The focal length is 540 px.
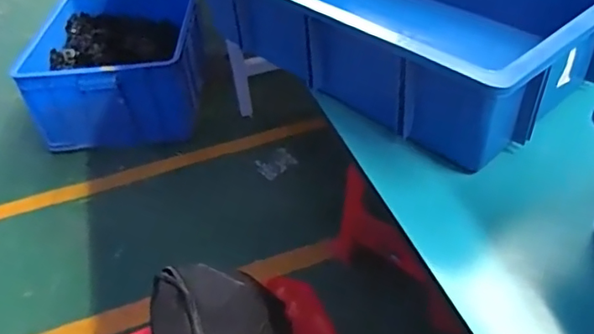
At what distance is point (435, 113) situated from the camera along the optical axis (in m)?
0.498

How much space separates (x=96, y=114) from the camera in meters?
1.739

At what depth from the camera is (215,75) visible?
2074mm

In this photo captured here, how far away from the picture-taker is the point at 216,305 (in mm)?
616

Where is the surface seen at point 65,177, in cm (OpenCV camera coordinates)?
(-74.6, 3.1, 178.5)

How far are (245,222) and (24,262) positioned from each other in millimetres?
581

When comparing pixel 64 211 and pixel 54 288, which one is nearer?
pixel 54 288

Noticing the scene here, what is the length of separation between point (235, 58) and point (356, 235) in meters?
0.852

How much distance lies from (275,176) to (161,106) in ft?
1.577

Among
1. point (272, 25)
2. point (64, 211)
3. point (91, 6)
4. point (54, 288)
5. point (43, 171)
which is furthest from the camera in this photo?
point (91, 6)

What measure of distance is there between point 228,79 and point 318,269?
105.7cm

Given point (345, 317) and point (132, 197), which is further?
point (132, 197)

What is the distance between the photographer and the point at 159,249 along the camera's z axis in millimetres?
1564

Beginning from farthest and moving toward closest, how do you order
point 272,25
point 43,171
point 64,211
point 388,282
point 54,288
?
point 43,171
point 64,211
point 54,288
point 388,282
point 272,25

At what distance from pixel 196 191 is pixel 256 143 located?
0.233 metres

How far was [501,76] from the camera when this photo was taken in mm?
423

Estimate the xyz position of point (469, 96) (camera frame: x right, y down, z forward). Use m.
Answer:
(0.147, -0.060, 0.452)

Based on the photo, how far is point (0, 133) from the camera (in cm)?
195.4

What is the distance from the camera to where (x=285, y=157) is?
166.7 cm

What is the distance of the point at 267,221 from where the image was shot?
5.276 feet

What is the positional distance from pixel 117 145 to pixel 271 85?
0.555 metres

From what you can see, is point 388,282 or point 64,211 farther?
point 64,211

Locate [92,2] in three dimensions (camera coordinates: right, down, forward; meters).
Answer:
(-0.830, -0.672, 2.198)
